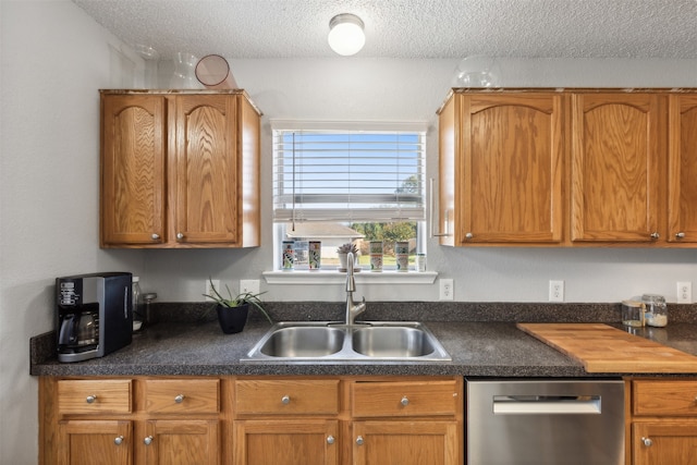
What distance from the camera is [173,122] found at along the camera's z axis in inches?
67.0

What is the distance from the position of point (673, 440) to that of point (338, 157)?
1.96m

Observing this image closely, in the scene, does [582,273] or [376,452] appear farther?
[582,273]

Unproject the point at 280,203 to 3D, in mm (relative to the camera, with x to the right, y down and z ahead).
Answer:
(-409, -177, 2082)

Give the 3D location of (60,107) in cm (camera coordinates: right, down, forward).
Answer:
(-124, -54, 150)

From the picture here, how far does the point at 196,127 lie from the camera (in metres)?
1.71

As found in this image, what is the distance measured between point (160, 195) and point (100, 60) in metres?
0.76

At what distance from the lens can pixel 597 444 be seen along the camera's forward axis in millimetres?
1316

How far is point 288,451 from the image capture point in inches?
53.1

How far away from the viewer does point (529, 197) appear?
1.68 meters

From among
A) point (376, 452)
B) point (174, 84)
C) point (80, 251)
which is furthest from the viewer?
point (174, 84)

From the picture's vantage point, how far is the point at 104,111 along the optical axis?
1713 millimetres

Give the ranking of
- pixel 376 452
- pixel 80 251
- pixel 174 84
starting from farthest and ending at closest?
pixel 174 84 → pixel 80 251 → pixel 376 452

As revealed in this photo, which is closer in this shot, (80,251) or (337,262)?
(80,251)

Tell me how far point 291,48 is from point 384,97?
60 cm

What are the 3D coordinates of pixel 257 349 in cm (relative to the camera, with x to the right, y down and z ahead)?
(-40, 51, 152)

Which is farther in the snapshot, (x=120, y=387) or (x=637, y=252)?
(x=637, y=252)

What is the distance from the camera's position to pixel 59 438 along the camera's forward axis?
1.36m

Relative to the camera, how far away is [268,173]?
2.06 metres

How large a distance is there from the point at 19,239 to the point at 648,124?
9.09 feet

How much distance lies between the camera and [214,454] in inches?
53.3

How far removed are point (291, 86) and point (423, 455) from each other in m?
1.97

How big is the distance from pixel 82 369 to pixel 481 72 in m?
2.30
